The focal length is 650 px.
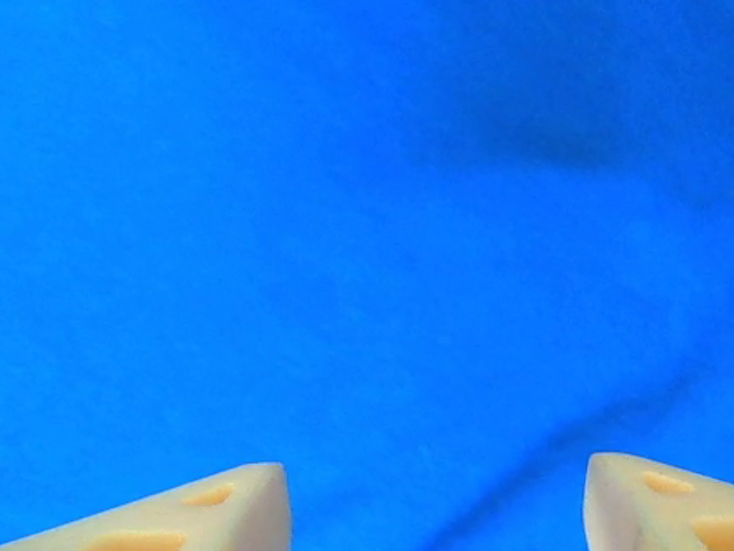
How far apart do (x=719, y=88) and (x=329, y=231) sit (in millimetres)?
94

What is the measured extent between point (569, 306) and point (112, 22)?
0.132 metres

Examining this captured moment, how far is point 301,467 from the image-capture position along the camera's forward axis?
176 mm

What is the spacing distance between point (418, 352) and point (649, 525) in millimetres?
94

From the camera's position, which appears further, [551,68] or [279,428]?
[279,428]

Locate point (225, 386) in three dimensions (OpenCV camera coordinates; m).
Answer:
(-0.037, 0.029, 0.177)

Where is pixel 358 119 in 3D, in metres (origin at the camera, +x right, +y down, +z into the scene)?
(-0.002, -0.037, 0.152)

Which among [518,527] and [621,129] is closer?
[621,129]

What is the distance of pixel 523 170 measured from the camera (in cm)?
14.4

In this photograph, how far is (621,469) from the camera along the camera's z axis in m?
0.082

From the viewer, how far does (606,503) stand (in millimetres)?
83

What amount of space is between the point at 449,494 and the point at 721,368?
7.3cm

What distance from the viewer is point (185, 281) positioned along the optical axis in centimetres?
17.4

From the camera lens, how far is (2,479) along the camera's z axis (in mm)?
205

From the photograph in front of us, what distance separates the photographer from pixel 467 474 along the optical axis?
163 mm

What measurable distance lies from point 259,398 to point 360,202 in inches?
2.35

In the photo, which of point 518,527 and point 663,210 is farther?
point 518,527

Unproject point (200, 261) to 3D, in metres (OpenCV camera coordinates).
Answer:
(-0.043, -0.004, 0.172)

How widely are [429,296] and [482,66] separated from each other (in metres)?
0.055

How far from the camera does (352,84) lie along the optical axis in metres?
0.150

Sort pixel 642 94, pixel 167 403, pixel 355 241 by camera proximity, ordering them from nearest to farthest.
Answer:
pixel 642 94
pixel 355 241
pixel 167 403

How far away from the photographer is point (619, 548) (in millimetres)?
78

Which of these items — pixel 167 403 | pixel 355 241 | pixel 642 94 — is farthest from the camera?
pixel 167 403
